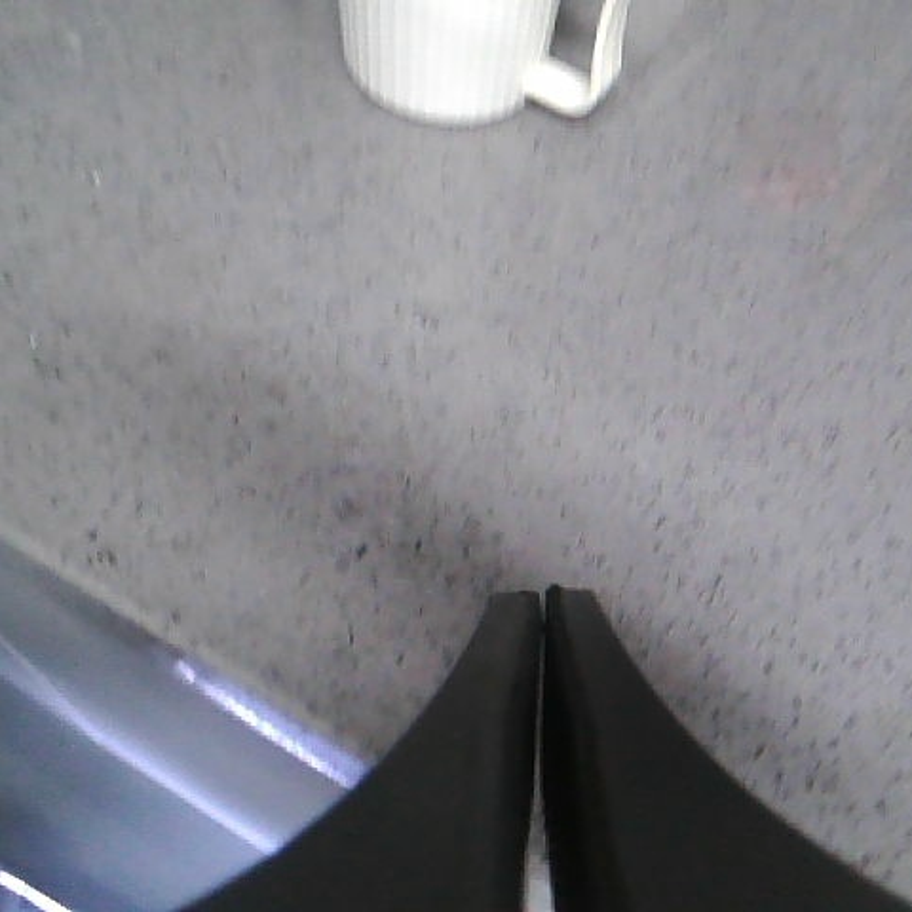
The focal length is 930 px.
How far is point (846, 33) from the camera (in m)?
0.409
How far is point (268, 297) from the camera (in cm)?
28.0
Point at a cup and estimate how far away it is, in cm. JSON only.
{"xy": [441, 61], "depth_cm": 31.4}
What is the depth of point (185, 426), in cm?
25.1
